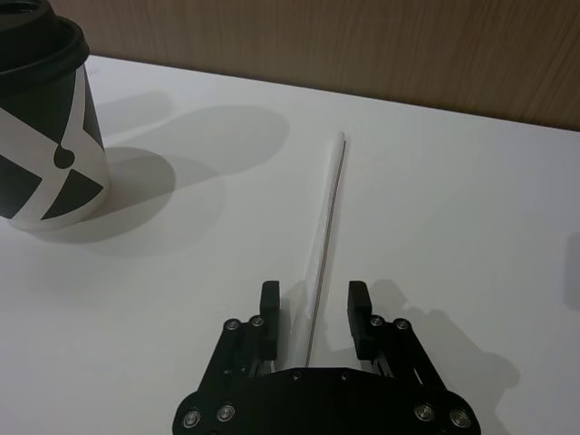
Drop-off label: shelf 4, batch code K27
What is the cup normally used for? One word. Drinking
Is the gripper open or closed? The gripper is open.
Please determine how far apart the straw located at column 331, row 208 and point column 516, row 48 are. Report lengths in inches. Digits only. 8.3
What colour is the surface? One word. White
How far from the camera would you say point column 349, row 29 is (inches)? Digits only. 12.1
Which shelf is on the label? The label says shelf 4.
